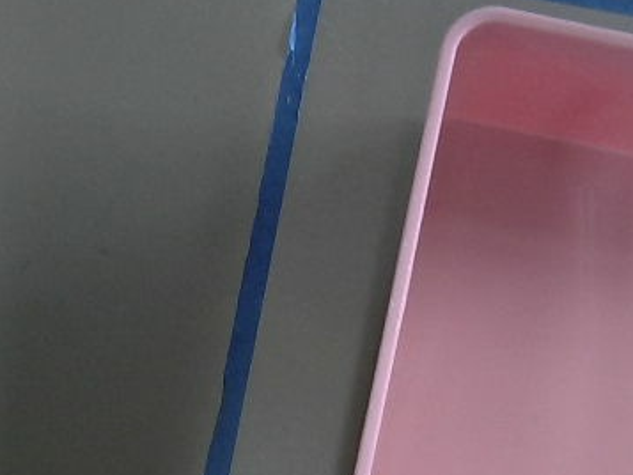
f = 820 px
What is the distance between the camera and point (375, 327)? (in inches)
12.9
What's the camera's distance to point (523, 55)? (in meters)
0.251
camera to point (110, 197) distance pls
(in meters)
0.331
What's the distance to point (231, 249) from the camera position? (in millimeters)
330
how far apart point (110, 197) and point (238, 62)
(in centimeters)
7.5
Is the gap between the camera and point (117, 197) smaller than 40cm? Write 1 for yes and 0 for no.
1
